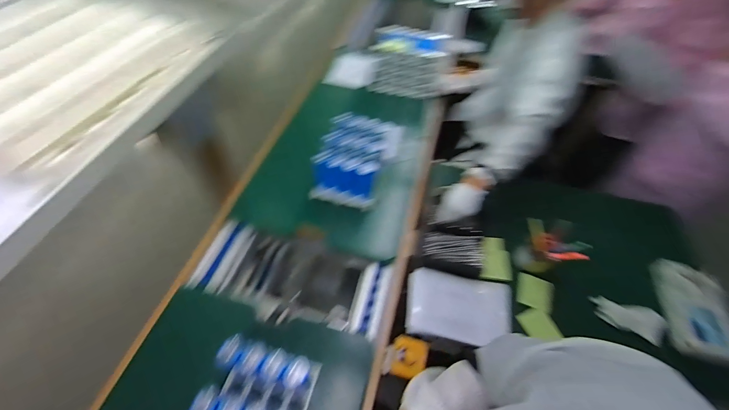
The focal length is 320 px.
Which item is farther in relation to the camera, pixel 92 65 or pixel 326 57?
pixel 326 57

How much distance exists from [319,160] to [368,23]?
5.112 ft

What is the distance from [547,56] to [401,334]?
872 millimetres

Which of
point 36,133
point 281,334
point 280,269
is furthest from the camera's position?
point 280,269

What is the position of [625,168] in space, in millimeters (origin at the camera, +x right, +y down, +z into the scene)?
(1089, -154, 1350)

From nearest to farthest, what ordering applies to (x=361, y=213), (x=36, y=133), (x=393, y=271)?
(x=36, y=133) → (x=393, y=271) → (x=361, y=213)

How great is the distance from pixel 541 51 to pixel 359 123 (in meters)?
0.588

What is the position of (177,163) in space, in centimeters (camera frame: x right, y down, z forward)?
(-67.0, -14.9, 116.2)

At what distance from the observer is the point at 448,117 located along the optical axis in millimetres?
1416

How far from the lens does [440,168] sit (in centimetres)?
115.7

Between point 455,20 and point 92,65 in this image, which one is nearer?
point 92,65

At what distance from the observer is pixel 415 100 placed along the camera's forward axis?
1273 mm

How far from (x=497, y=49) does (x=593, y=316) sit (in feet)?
3.310

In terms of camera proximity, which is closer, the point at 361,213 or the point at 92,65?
the point at 92,65

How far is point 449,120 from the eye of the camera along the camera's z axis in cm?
140.6

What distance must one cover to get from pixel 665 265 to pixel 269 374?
1.040 metres

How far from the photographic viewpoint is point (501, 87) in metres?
1.105

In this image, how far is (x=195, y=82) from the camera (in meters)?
0.411

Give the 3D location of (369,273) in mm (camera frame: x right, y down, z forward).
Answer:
(15, 187, 880)

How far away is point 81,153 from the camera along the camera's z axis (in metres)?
0.300

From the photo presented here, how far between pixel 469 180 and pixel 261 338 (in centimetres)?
67.2

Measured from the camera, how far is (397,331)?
2.565ft

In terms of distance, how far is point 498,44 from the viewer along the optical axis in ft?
4.197
